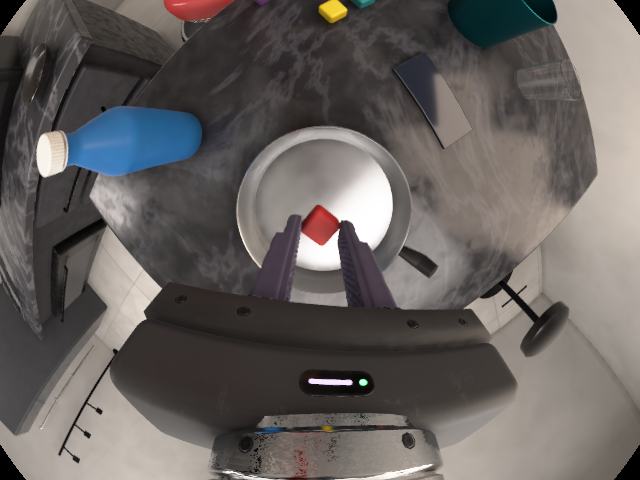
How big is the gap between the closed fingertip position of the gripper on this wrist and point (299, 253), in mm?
135

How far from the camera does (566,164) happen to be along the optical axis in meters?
0.26

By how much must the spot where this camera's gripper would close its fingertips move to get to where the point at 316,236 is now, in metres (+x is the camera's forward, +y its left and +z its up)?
(-0.005, 0.003, -0.006)

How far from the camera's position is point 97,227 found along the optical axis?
105.6cm

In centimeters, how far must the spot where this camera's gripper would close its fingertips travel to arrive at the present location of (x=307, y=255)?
13.5

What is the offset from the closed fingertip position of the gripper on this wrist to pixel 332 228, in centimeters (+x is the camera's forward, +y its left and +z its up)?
(-0.8, -1.1, 0.1)

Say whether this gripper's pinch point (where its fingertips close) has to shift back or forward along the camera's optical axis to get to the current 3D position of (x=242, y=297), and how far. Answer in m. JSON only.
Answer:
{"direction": "back", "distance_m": 0.132}

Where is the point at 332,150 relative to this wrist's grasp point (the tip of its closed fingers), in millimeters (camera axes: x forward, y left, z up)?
(69, -16, 105)

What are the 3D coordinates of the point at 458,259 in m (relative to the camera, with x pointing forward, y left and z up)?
(0.350, -0.243, -0.034)

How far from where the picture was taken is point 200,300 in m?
0.07

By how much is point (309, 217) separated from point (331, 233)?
0.02 metres

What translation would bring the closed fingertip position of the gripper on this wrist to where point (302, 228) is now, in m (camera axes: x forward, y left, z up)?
(-0.007, 0.015, 0.001)

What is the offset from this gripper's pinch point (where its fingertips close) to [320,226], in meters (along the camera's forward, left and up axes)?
(-0.009, -0.001, 0.002)

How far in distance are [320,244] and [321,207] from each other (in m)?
0.03

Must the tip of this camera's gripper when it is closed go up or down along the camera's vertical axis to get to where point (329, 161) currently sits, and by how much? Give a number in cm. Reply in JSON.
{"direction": "up", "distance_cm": 9.2}

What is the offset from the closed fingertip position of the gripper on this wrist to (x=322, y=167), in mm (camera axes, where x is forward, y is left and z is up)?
(78, -3, 84)

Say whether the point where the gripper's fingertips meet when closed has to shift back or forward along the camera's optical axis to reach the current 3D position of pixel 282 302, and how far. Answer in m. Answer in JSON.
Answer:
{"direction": "back", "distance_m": 0.131}

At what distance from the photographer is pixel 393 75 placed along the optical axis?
23.7 cm

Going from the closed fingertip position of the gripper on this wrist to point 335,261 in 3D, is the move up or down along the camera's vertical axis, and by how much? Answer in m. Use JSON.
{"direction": "down", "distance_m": 0.042}

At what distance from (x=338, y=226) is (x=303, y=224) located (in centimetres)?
3.1
